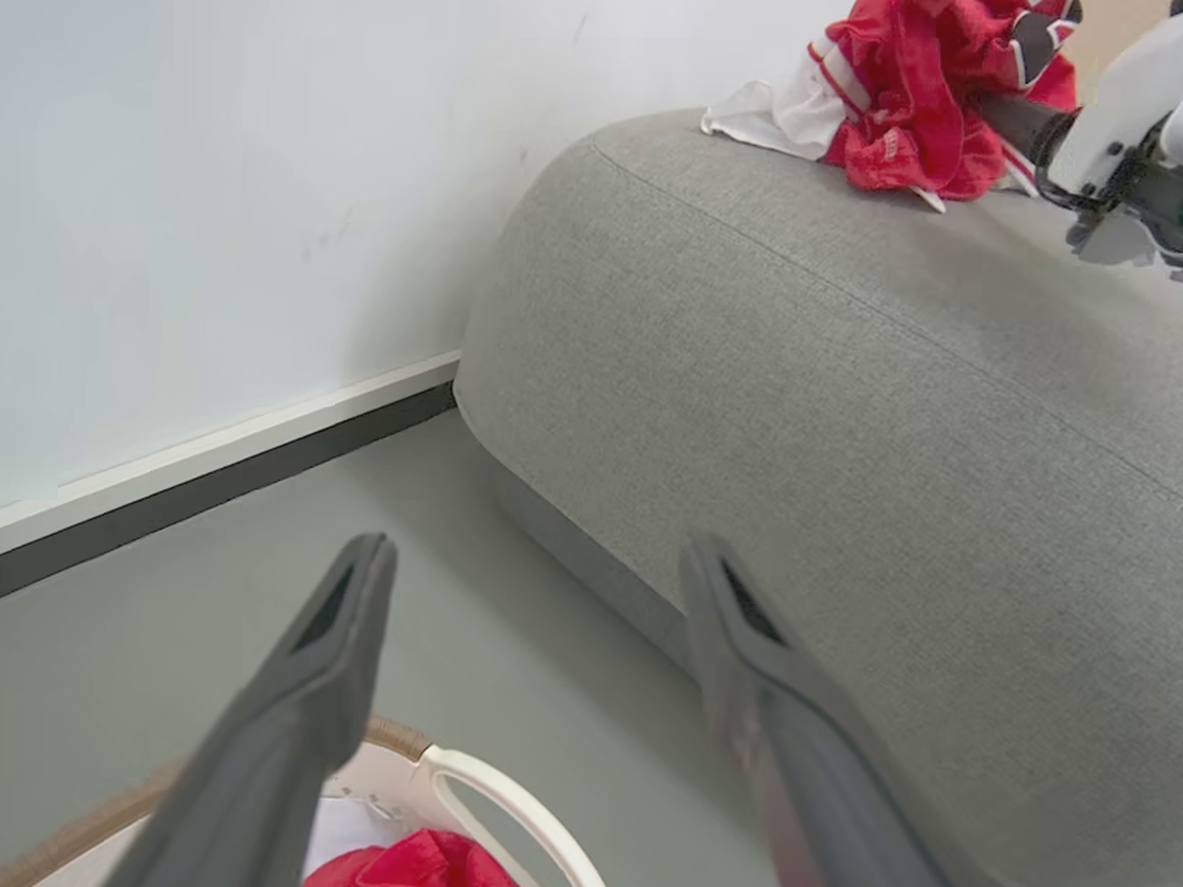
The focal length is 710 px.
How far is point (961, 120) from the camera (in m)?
0.402
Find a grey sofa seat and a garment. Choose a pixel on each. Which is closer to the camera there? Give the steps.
Grey sofa seat: pixel (1043, 477), depth ≈ 32.0 cm
Garment: pixel (954, 33), depth ≈ 35.7 cm
Depths: 32.0 < 35.7
Closer to the camera: grey sofa seat
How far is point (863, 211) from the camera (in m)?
0.392
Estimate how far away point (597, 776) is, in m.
0.487
